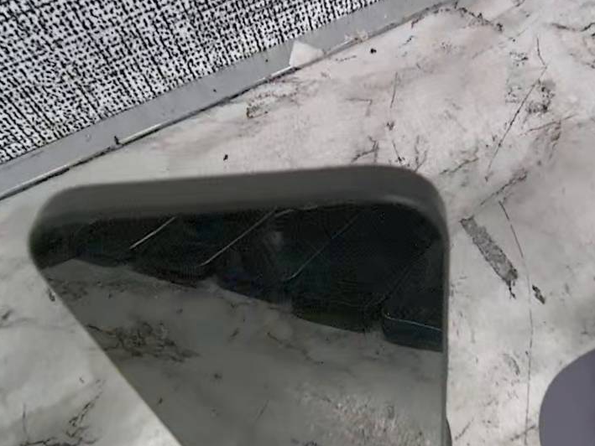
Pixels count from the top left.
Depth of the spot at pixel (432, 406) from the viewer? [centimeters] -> 13.2 cm
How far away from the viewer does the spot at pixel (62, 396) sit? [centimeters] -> 29.1 cm
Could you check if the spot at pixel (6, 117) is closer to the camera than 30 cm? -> Nope
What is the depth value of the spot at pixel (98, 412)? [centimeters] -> 28.3 cm
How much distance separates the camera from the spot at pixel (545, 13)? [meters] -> 0.326 m
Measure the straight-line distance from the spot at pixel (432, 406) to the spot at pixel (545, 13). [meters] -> 0.276 m
